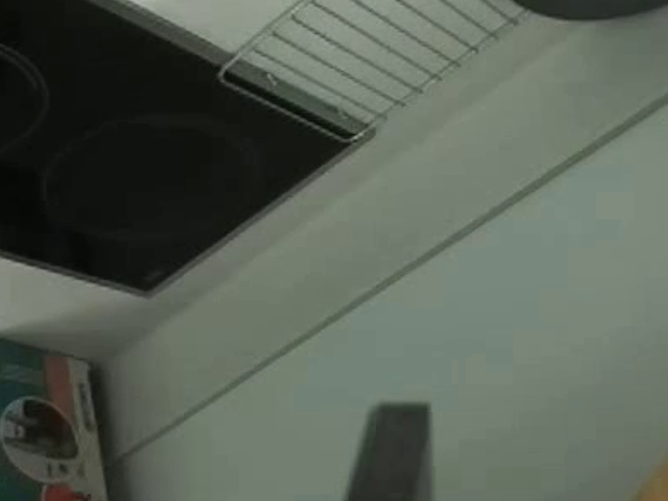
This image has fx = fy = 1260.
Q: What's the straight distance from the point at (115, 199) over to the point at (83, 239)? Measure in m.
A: 0.063 meters
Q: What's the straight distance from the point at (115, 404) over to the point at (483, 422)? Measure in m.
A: 0.476 meters
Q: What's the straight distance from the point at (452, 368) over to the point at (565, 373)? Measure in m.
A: 0.122 meters
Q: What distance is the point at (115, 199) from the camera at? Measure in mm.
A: 1134 millimeters
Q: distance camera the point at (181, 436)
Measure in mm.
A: 1336 millimeters
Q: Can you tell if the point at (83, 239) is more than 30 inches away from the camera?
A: yes
